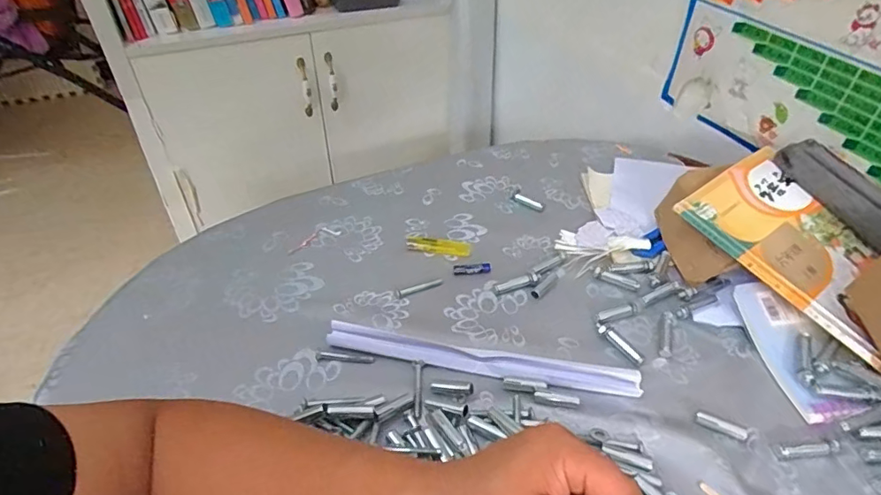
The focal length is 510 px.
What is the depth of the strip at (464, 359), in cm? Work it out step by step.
Endpoints: (327, 335), (640, 386)
Real size ~ 30.3 cm
Size in the image = sqrt((640 - 327)**2 + (386 - 335)**2) = 317 px
Depth = focal length * real size / size in the image = 510 * 30.3 / 317 = 48.7 cm
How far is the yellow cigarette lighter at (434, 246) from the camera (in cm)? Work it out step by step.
Endpoints: (406, 242), (471, 250)
Real size ~ 7.8 cm
Size in the image = sqrt((471 - 406)**2 + (250 - 242)**2) = 65 px
Depth = focal length * real size / size in the image = 510 * 7.8 / 65 = 61.2 cm
